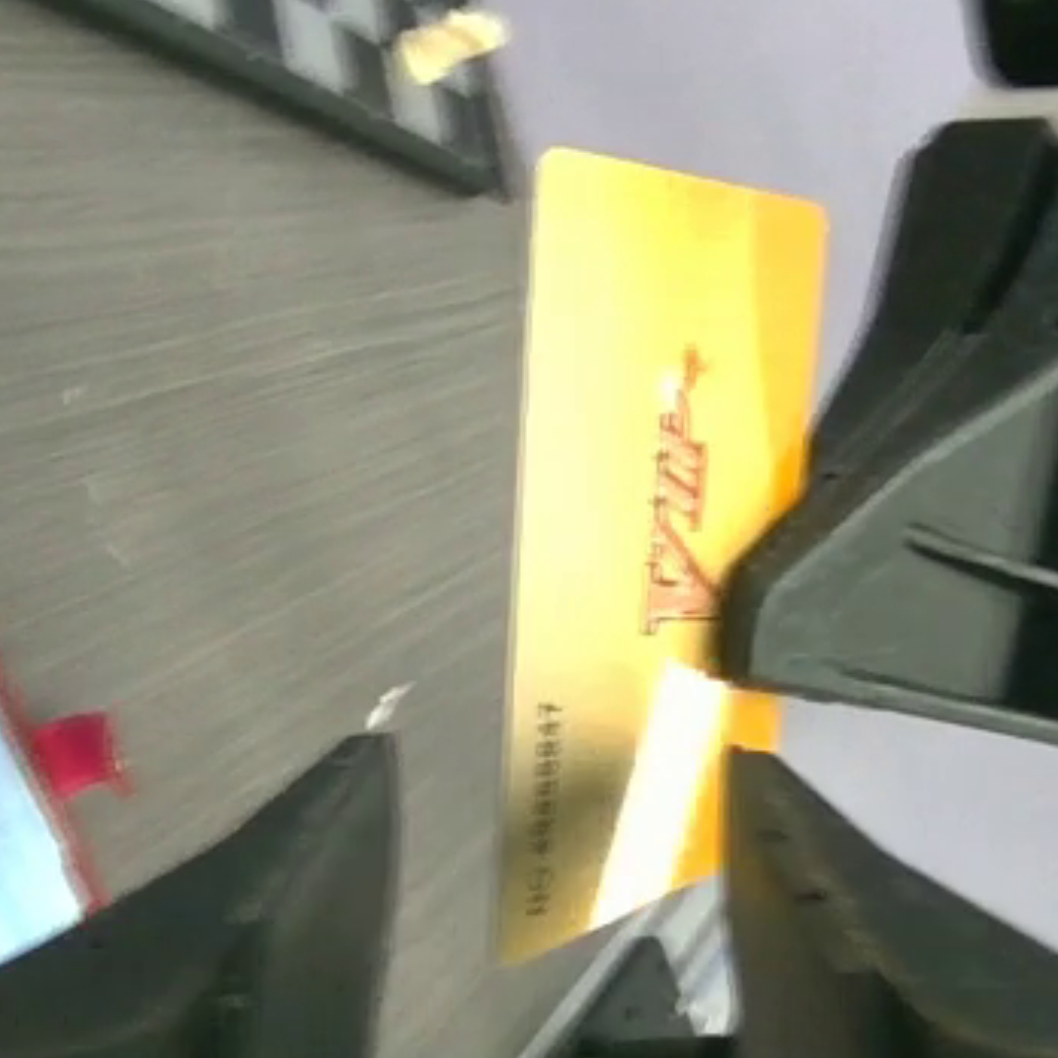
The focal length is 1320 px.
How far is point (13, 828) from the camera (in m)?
0.345
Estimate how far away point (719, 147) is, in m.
0.699
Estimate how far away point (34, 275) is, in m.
0.407
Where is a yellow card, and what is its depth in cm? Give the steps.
Position in the image: (676, 259)
Edges: (641, 905), (681, 174)
Size in the image = √((681 − 641)² + (905 − 174)²) = 732 px
Real size ≈ 8.6 cm
Depth = focal length × real size / size in the image = 1320 × 8.6 / 732 = 15.5 cm
